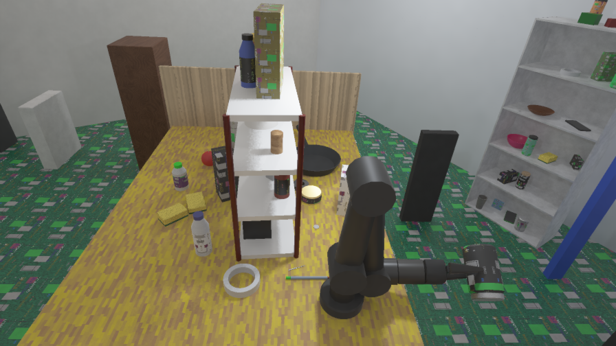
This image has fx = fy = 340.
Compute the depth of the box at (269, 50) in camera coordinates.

82.7 cm

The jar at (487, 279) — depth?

84.7 cm

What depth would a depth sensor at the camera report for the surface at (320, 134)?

181.9 cm

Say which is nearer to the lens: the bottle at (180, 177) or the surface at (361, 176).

the surface at (361, 176)

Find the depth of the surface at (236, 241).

100.4 cm

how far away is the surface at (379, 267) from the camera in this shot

87.5 cm

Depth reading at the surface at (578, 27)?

214.7 cm

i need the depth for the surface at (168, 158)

154.2 cm

